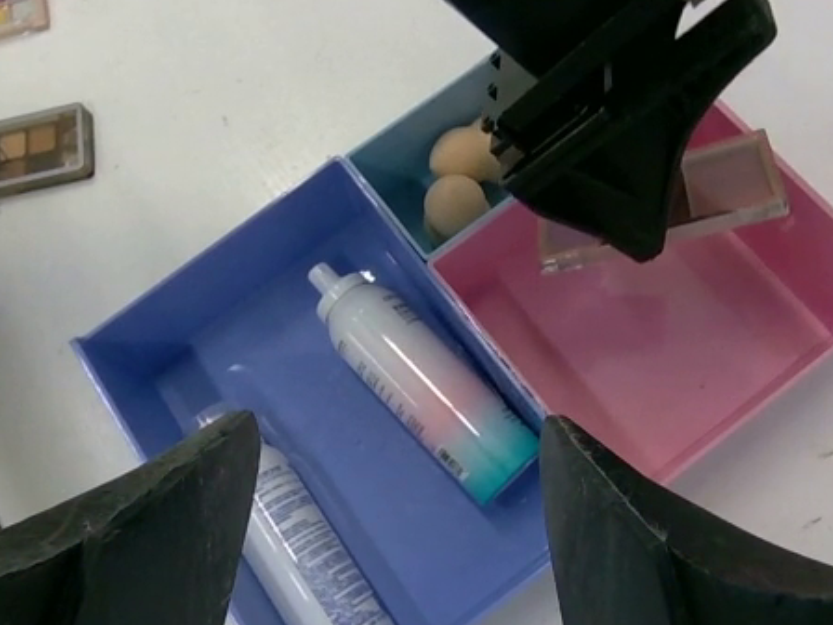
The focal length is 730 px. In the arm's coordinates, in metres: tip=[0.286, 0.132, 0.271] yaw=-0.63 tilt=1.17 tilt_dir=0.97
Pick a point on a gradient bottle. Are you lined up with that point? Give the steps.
Gradient bottle: at (417, 382)
Going straight down, the gripper lands at: (455, 514)
Error right in the image ≈ -0.017 m
Error up in the image ≈ 0.062 m
Image right, in the arm's axes = (cos(yaw), sin(yaw)) = (cos(-0.63), sin(-0.63)) = (0.808, -0.589)
Image up, in the arm's axes = (-sin(yaw), cos(yaw)) = (0.589, 0.808)
Move = error right * image right + error up * image up = -0.017 * (0.808, -0.589) + 0.062 * (0.589, 0.808) = (0.023, 0.060) m
Goal = tip + move = (0.286, 0.132) + (0.023, 0.060) = (0.309, 0.192) m
Distance to move = sqrt(0.023^2 + 0.060^2) = 0.064 m
Lined up (within 0.02 m)? 0.064 >= 0.02, so no
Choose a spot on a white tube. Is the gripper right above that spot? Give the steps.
White tube: at (317, 577)
Going straight down, the gripper lands at: (455, 514)
Error right in the image ≈ -0.064 m
Error up in the image ≈ -0.032 m
Image right, in the arm's axes = (cos(yaw), sin(yaw)) = (cos(-0.63), sin(-0.63)) = (0.808, -0.589)
Image up, in the arm's axes = (-sin(yaw), cos(yaw)) = (0.589, 0.808)
Move = error right * image right + error up * image up = -0.064 * (0.808, -0.589) + (-0.032) * (0.589, 0.808) = (-0.071, 0.012) m
Goal = tip + move = (0.286, 0.132) + (-0.071, 0.012) = (0.215, 0.144) m
Distance to move = sqrt((-0.071)^2 + 0.012^2) = 0.072 m
Lined up (within 0.02 m)? 0.072 >= 0.02, so no
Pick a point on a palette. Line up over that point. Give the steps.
Palette: at (733, 181)
Going straight down, the gripper lands at: (455, 514)
Error right in the image ≈ 0.124 m
Error up in the image ≈ 0.127 m
Image right, in the arm's axes = (cos(yaw), sin(yaw)) = (cos(-0.63), sin(-0.63)) = (0.808, -0.589)
Image up, in the arm's axes = (-sin(yaw), cos(yaw)) = (0.589, 0.808)
Move = error right * image right + error up * image up = 0.124 * (0.808, -0.589) + 0.127 * (0.589, 0.808) = (0.175, 0.030) m
Goal = tip + move = (0.286, 0.132) + (0.175, 0.030) = (0.461, 0.162) m
Distance to move = sqrt(0.175^2 + 0.030^2) = 0.178 m
Lined up to begin with (within 0.02 m)? 0.178 >= 0.02, so no
